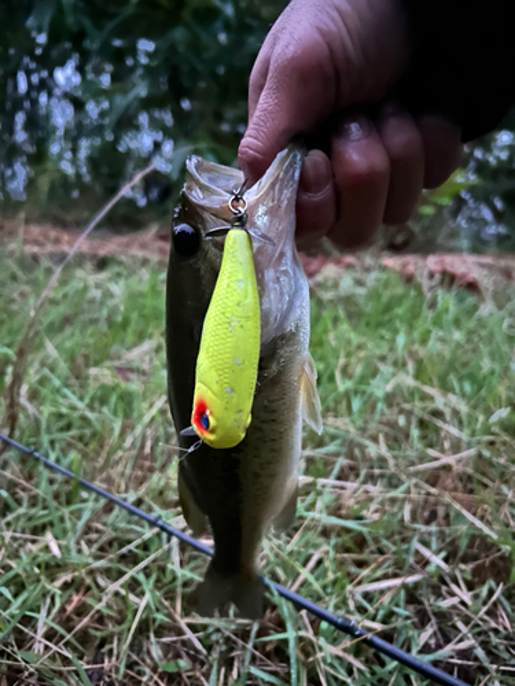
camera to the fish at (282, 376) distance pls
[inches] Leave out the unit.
12.0
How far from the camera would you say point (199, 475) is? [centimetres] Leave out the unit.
31.6
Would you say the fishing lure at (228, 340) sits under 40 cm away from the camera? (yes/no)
yes
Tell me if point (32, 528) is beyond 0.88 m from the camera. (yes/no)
no
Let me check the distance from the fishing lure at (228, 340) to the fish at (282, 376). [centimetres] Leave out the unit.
7.1
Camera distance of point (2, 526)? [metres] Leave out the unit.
0.397
